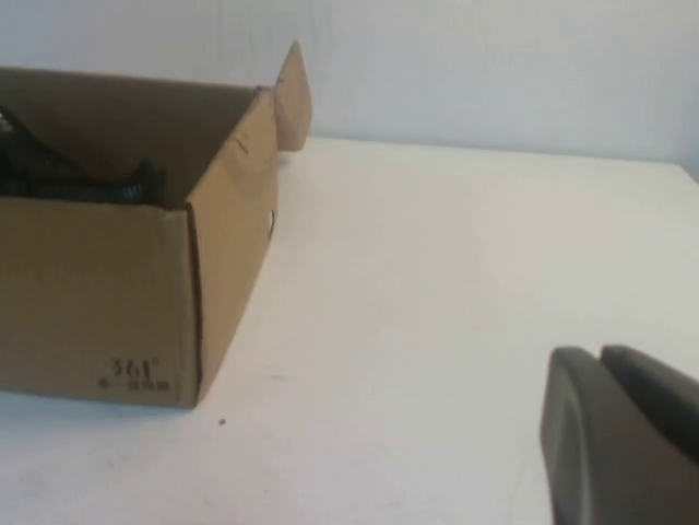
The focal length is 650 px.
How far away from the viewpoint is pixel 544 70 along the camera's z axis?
712 mm

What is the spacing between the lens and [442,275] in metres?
0.51

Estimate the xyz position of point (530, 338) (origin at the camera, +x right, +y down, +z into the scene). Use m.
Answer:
(0.127, 0.046, 0.442)

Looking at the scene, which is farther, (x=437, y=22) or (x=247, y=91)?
(x=437, y=22)

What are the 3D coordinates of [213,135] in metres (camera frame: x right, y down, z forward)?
(-0.094, -0.100, 0.487)

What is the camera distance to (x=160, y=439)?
0.34 meters

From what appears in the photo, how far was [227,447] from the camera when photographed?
0.34 meters

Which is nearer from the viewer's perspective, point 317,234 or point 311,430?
point 311,430

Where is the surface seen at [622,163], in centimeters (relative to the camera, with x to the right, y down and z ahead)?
(31.9, -12.1, 75.0)

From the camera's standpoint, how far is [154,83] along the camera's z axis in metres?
0.47

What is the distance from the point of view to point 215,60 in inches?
28.58

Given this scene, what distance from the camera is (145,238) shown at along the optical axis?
0.992 feet

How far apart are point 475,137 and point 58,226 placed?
55.0cm

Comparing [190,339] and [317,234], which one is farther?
[317,234]

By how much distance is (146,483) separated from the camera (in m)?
0.32

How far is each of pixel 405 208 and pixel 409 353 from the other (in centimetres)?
22.6

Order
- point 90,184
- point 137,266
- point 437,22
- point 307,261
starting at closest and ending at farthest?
point 137,266, point 90,184, point 307,261, point 437,22

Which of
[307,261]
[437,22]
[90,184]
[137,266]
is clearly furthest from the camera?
[437,22]

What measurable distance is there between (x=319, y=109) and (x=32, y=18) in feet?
1.07

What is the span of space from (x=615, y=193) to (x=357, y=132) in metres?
0.29

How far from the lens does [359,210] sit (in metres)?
0.60

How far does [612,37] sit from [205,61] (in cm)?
43.3

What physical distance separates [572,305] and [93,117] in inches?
14.89
